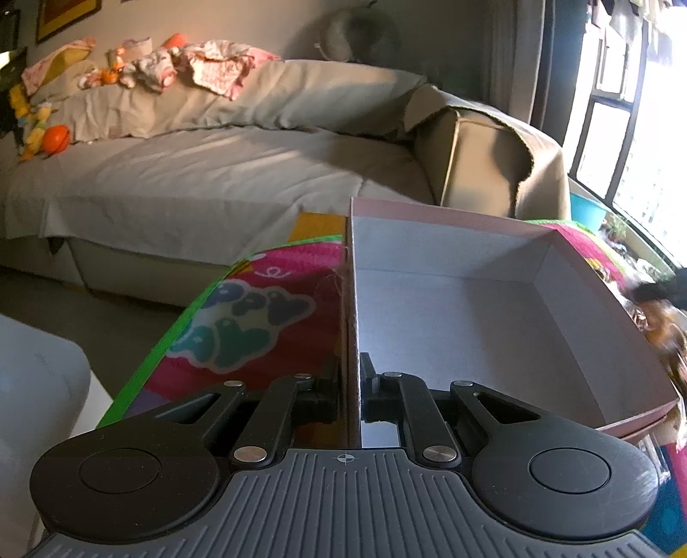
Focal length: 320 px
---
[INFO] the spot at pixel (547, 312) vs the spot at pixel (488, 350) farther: the spot at pixel (547, 312)
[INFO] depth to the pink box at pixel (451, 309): 9 inches
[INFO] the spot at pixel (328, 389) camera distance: 4 inches
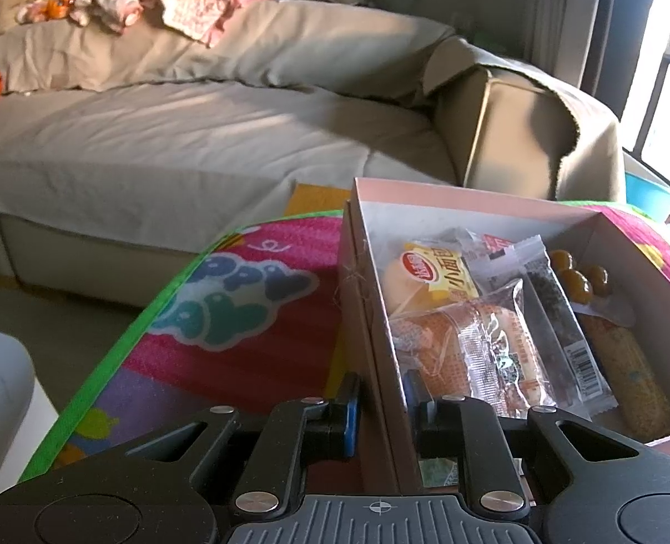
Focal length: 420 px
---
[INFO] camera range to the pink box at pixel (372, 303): 6 inches
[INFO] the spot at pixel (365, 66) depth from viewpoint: 42 inches
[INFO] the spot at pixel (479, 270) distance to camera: 9 inches
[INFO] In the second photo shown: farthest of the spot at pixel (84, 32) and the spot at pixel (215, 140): the spot at pixel (84, 32)
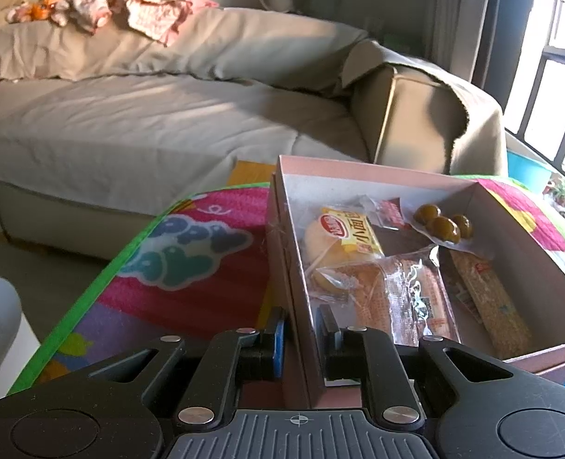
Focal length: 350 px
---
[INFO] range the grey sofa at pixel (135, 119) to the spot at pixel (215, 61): 21 inches
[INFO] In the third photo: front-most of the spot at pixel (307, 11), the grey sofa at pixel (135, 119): the grey sofa at pixel (135, 119)
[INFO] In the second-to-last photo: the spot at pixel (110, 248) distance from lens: 30 inches
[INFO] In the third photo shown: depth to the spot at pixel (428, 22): 38 inches
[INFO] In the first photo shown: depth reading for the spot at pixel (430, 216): 10 inches
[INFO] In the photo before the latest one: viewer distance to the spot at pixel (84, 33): 41 inches
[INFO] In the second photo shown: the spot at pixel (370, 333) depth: 6 inches
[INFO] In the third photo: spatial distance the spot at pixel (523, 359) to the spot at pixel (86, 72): 60 inches
